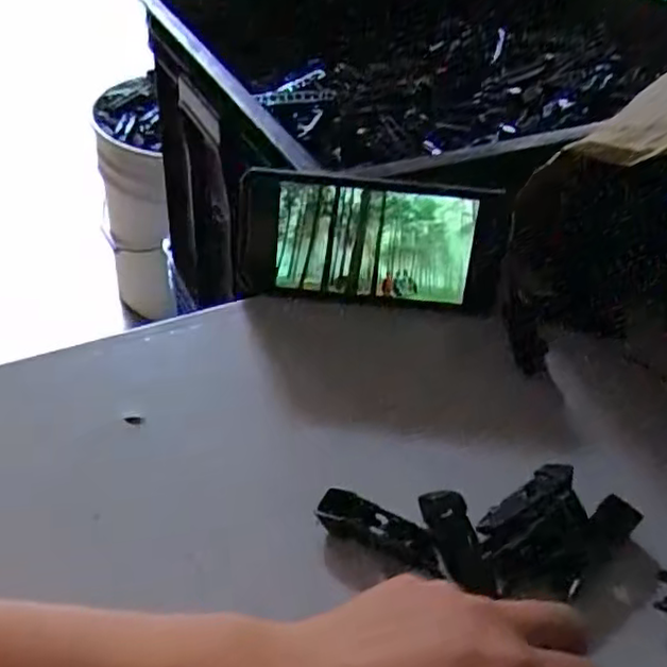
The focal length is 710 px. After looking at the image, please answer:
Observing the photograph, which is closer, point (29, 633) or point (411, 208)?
point (29, 633)

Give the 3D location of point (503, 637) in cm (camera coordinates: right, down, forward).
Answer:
(5.7, 10.3, 24.0)

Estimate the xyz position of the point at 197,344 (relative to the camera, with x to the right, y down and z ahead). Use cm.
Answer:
(-8.2, 0.7, 42.9)

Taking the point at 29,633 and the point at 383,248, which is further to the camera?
the point at 383,248

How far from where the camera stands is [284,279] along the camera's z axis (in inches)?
18.56

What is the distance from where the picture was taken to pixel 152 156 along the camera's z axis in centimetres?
106.0

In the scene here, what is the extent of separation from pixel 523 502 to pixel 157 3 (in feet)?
1.887

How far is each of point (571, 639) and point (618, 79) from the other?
59.7 centimetres

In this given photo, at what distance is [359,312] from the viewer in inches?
18.21

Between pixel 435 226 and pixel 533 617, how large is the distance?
0.843ft

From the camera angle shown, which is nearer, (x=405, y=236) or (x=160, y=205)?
(x=405, y=236)

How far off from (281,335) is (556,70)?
441 millimetres

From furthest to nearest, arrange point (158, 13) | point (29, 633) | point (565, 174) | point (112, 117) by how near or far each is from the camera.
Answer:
point (112, 117) > point (158, 13) > point (565, 174) > point (29, 633)

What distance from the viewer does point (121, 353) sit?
16.84 inches

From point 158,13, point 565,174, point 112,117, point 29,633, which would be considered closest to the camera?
point 29,633

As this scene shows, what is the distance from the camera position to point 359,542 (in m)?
0.342

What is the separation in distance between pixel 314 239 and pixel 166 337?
111mm

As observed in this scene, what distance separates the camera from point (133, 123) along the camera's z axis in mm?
1084

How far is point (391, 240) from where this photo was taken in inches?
17.85

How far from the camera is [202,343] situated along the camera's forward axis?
428mm

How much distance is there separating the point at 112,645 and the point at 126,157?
94.3cm

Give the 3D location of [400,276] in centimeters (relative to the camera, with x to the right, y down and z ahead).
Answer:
(4.4, -3.7, 46.3)

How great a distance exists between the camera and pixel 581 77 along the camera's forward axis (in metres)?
0.692
